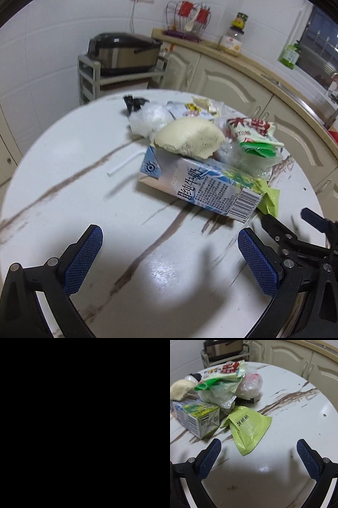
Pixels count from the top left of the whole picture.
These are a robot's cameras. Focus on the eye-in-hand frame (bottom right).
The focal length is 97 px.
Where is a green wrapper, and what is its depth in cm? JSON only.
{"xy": [250, 428], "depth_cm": 14.8}
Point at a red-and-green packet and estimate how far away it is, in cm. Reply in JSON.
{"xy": [227, 373], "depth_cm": 13.3}
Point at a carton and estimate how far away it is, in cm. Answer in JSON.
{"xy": [196, 418], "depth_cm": 10.8}
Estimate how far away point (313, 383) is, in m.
0.549
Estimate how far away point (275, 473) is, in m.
0.116
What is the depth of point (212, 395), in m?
0.134
